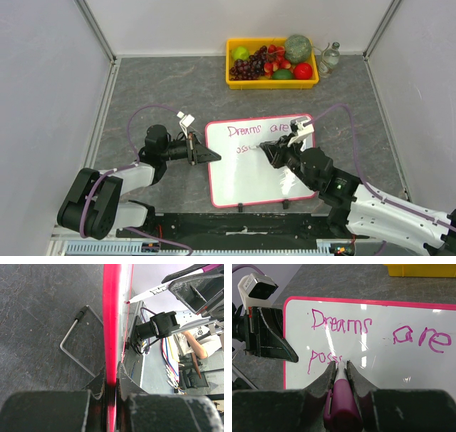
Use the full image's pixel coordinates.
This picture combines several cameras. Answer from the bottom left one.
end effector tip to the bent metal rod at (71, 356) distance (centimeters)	13.3
